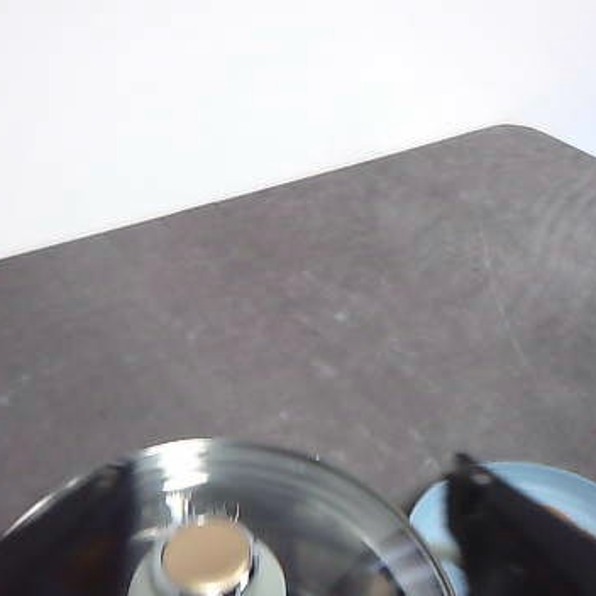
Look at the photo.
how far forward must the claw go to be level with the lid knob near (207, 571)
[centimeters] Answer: Looking down the gripper's axis, the fingertips are behind the lid knob near (207, 571) by 14.7 centimeters.
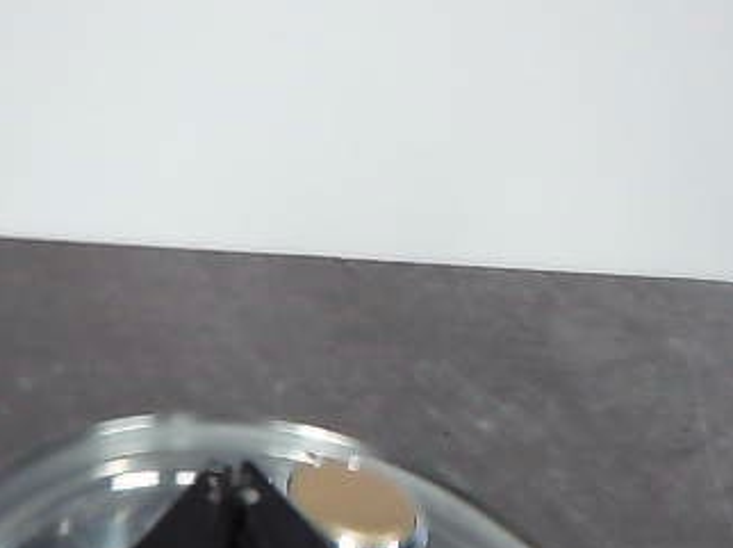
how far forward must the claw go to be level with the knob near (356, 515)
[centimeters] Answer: Looking down the gripper's axis, the fingertips are behind the knob near (356, 515) by 13.5 centimeters.
